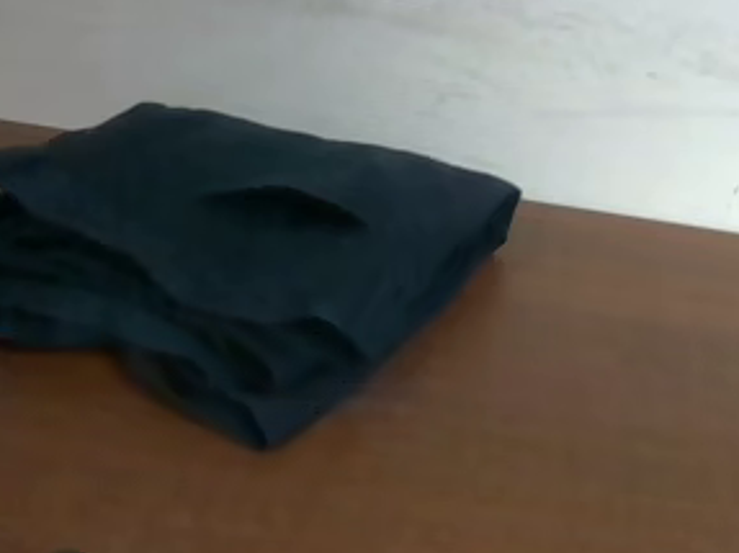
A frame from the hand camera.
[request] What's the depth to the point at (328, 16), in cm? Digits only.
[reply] 59.3
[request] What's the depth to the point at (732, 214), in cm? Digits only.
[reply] 58.6
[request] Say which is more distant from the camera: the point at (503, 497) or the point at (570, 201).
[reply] point at (570, 201)
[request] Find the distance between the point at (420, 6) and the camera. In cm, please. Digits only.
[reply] 57.4
